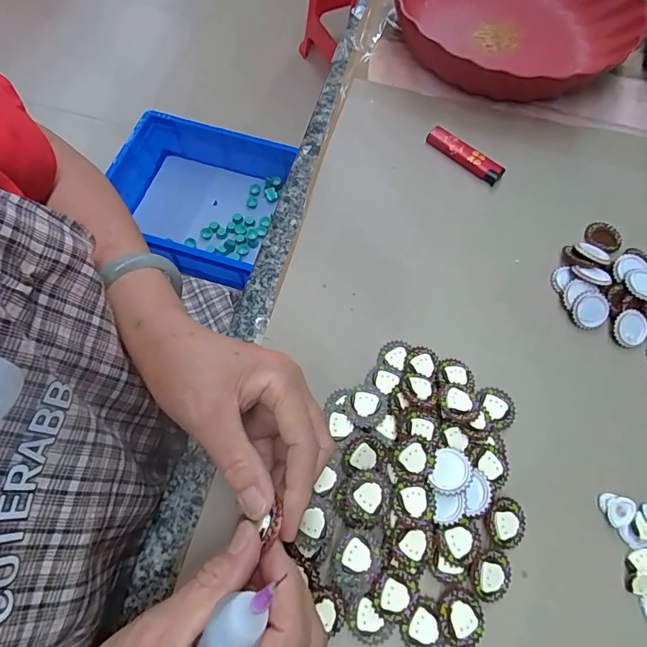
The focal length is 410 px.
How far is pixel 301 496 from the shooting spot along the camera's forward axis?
0.20 meters

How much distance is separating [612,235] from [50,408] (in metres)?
0.43

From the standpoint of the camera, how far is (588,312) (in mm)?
322

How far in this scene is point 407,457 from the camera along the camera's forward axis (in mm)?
254

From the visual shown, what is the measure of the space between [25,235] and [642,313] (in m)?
0.41

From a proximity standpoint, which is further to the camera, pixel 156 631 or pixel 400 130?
pixel 400 130

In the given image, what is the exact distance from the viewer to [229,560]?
0.621 feet

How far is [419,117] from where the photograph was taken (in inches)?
15.44

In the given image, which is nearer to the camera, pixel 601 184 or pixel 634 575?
pixel 634 575

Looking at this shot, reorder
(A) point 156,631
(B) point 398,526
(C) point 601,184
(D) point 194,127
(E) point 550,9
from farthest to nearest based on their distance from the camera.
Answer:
(D) point 194,127 → (E) point 550,9 → (C) point 601,184 → (B) point 398,526 → (A) point 156,631

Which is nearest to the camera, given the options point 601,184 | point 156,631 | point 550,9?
point 156,631

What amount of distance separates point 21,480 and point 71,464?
2.0cm

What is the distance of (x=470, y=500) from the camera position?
0.25 m

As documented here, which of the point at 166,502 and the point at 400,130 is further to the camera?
the point at 400,130

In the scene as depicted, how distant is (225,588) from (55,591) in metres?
0.08

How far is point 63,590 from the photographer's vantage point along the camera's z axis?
0.616 feet

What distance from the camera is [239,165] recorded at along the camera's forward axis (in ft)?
4.14

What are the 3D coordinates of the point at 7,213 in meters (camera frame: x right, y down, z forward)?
(-0.143, -0.050, 0.181)

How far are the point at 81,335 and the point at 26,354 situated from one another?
0.04 meters

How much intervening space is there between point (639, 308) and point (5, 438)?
1.357 feet

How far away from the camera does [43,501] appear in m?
0.19

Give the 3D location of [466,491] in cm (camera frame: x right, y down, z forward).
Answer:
(8.6, 10.1, 25.4)

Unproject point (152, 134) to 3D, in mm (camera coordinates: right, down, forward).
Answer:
(-538, -596, 1263)
